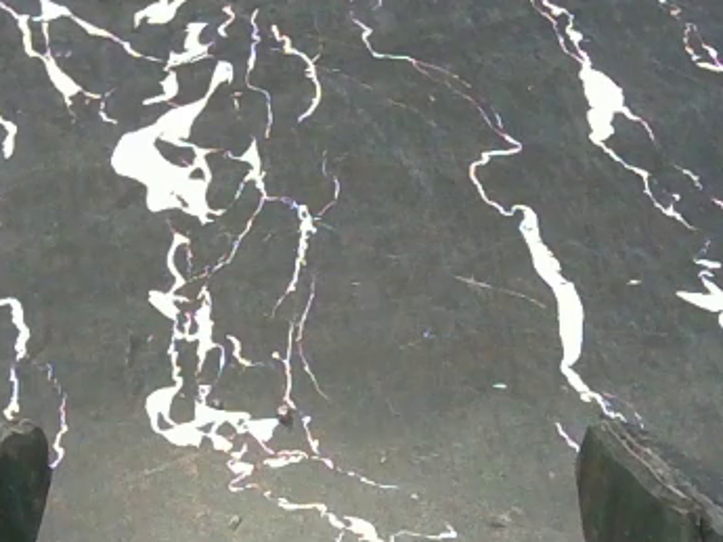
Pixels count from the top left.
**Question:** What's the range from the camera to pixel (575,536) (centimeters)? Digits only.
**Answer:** 19.3

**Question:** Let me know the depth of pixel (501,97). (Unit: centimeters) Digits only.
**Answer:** 26.7

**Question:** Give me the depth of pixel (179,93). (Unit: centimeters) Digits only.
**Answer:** 26.8

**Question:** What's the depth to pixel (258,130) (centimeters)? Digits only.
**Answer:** 26.0

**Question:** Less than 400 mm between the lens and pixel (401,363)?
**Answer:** yes

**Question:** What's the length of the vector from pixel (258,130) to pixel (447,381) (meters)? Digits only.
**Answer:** 0.094

